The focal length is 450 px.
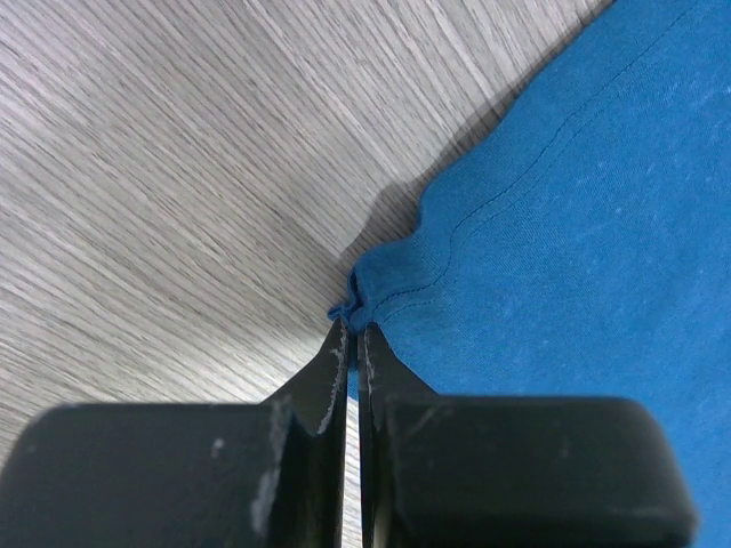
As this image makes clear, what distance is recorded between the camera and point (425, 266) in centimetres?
15.0

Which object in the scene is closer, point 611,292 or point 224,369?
point 224,369

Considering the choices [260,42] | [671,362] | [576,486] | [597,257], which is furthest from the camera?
[671,362]

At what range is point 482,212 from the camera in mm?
147

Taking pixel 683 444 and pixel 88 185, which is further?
pixel 683 444

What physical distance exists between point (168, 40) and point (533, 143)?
4.23 inches

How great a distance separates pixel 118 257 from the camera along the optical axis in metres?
0.12

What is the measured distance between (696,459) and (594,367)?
4.88 inches

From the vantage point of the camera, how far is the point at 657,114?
5.86 inches

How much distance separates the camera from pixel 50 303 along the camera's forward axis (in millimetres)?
123

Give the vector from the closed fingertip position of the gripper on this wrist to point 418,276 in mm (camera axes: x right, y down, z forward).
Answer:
(21, -18, 2)

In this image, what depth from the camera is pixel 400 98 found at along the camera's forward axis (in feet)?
0.41

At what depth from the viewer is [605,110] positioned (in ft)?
0.47

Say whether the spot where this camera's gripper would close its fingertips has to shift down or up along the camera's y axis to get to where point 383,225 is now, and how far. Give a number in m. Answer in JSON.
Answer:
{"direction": "up", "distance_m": 0.034}

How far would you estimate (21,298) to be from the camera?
0.12m

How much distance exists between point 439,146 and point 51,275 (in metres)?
0.12

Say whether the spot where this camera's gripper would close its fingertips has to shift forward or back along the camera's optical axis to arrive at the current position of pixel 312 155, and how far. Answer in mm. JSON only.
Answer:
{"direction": "back", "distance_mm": 24}

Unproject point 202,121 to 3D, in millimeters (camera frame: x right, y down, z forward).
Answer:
(-42, -40, 114)

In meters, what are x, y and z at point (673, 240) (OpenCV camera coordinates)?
(0.121, -0.014, 0.176)

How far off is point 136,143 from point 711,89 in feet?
0.59

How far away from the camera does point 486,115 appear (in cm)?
13.5

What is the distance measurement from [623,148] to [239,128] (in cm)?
12.5

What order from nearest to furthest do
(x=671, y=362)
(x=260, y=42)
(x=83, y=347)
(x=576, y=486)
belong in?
(x=576, y=486)
(x=260, y=42)
(x=83, y=347)
(x=671, y=362)

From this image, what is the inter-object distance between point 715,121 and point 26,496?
0.20 metres

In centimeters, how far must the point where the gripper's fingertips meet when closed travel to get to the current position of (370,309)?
0.9

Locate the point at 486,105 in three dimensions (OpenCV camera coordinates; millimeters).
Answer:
(36, -51, 133)

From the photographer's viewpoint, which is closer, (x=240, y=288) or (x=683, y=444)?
(x=240, y=288)
